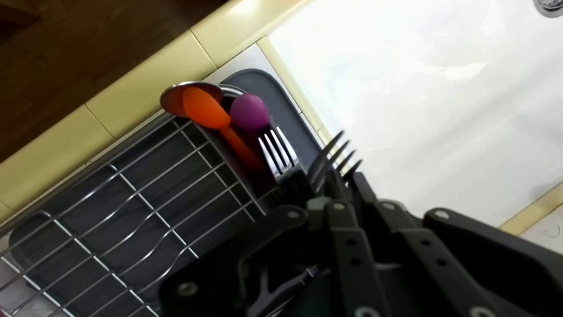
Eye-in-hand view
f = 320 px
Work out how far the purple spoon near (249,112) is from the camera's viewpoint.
It's roughly 25.9 centimetres from the lens.

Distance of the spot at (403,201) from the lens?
Maybe 69.7 centimetres.

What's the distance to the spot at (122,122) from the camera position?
Looks like 39.6 centimetres.

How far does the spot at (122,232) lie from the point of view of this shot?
Looks like 39.2 centimetres.

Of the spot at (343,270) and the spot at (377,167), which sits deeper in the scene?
The spot at (377,167), I'd say.

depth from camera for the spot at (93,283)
Roughly 39.8 centimetres from the viewpoint.

